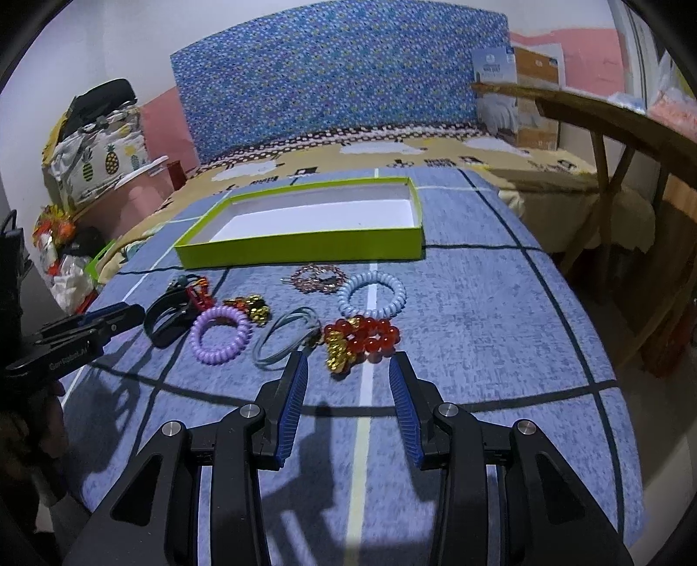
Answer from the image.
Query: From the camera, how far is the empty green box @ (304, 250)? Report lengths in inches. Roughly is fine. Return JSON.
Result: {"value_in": 10}
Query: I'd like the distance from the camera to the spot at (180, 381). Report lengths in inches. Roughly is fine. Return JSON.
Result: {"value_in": 7}
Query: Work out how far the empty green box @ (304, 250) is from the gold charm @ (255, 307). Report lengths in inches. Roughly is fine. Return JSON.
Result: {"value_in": 3}
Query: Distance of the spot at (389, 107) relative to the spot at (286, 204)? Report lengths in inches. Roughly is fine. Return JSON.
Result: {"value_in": 49}
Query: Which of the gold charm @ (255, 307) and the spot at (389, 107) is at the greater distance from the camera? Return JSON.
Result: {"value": "spot at (389, 107)"}
